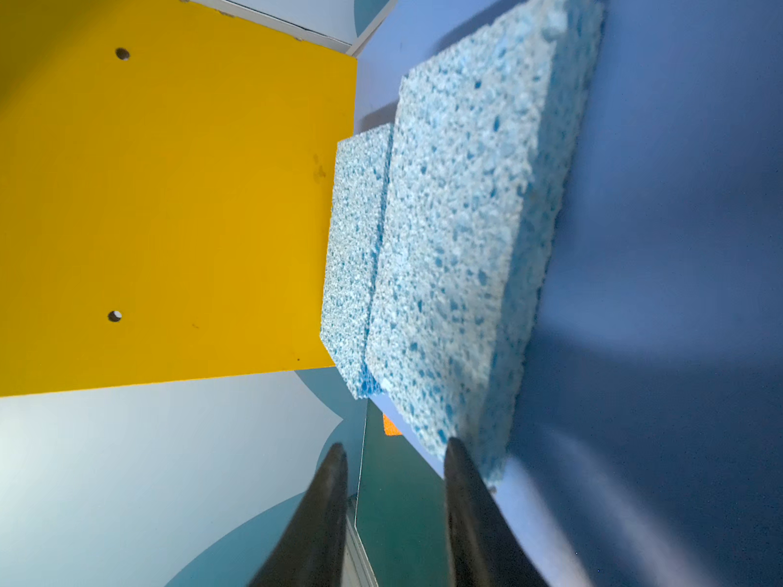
Operator: Suppose two copies of the yellow board at (129, 186) slid sideways at the same speed in opposite directions. Which way, right or left, is the one that exits the photo first going?
(a) right
(b) left
Robot: b
Operator: To push the yellow board at (129, 186) off the farther of the photo's left and right edges, which side of it do I poke, left or right?
(a) right
(b) left
Robot: b
